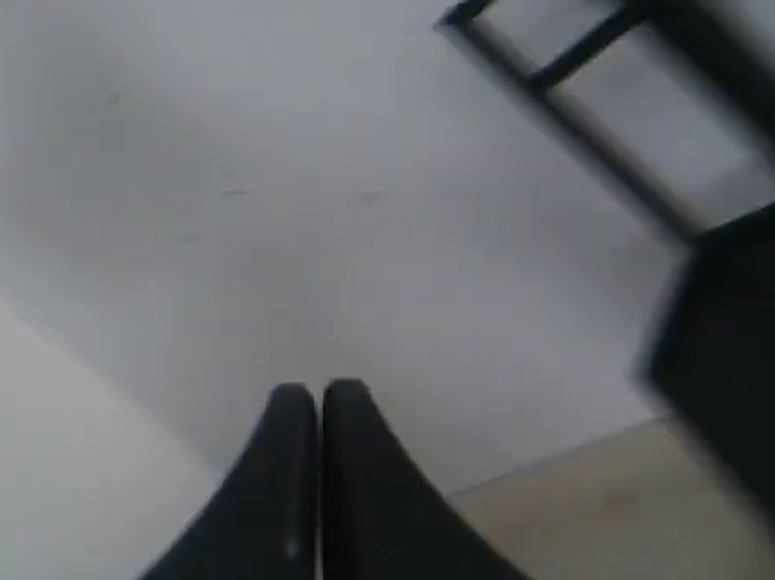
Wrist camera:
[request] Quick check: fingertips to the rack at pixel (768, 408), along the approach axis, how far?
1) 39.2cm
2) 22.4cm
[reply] 2) 22.4cm
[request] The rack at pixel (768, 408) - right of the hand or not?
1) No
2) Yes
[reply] 2) Yes
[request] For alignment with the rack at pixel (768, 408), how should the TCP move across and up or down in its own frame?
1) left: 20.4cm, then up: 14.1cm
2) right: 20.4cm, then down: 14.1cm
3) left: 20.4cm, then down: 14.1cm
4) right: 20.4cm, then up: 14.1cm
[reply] 2) right: 20.4cm, then down: 14.1cm
